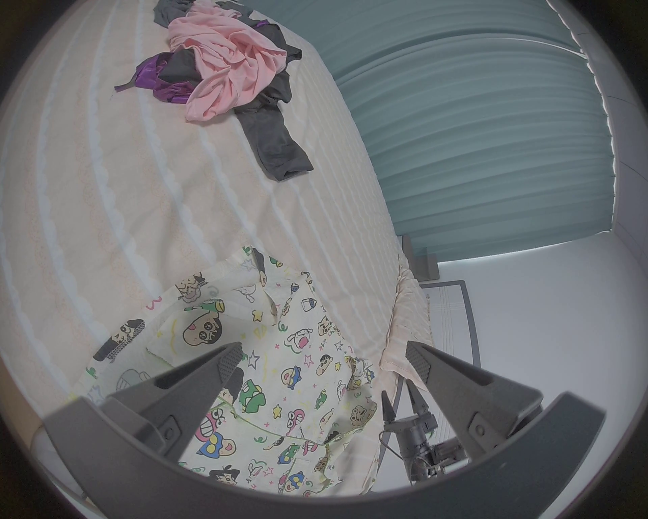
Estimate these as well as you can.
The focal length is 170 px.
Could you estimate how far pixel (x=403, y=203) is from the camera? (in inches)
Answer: The camera is 53.1 in from pixel (x=403, y=203).
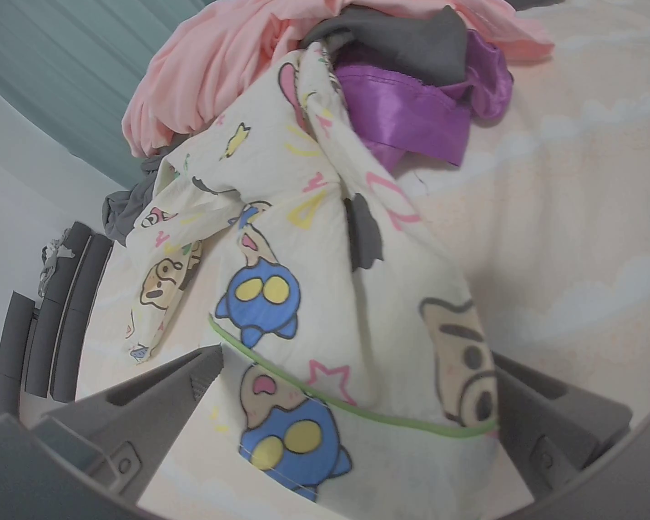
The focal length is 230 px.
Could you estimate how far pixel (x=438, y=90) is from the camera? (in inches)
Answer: The camera is 3.2 in from pixel (x=438, y=90).
